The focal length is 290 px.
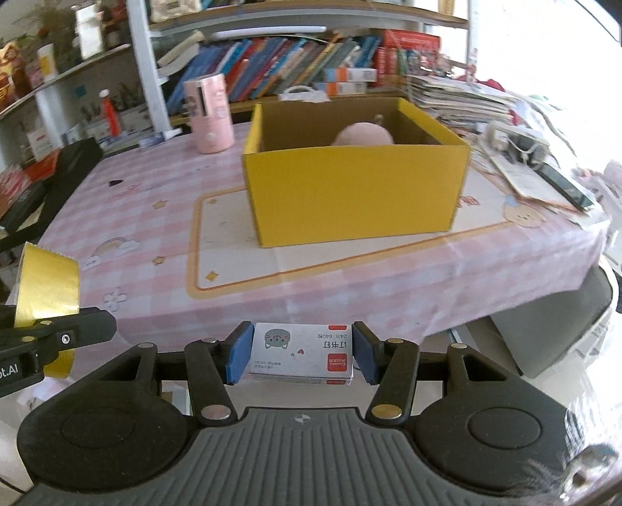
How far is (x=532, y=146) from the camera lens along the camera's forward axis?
1.434 ft

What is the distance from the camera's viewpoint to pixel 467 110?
1.840 ft

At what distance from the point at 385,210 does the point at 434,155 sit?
8.2 centimetres

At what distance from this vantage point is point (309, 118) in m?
0.423

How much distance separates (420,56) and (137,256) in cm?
89.4

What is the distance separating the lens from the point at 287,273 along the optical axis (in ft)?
0.998

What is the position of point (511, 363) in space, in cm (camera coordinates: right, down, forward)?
(82.7, 41.0, 86.4)

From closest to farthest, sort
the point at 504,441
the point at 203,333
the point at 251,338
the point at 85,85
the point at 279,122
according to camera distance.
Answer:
the point at 504,441, the point at 251,338, the point at 203,333, the point at 279,122, the point at 85,85

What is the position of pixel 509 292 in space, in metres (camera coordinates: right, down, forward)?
(0.342, 0.055, 0.384)

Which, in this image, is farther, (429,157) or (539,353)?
(539,353)

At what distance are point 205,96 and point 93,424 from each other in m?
0.563

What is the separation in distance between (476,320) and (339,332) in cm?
115.7

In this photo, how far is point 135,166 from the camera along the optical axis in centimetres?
57.0

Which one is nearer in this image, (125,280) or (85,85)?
(125,280)

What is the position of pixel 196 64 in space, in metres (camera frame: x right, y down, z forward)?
(-0.287, -0.535, 0.634)

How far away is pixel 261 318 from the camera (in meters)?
0.295

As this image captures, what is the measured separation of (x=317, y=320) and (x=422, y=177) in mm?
191

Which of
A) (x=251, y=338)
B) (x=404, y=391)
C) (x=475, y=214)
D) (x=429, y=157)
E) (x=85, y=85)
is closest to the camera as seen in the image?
(x=404, y=391)

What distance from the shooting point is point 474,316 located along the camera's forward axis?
409mm

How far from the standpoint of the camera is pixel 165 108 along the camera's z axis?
0.635 meters

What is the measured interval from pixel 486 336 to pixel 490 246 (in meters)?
0.895

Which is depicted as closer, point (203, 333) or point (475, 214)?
point (203, 333)

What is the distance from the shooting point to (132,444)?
0.041 meters
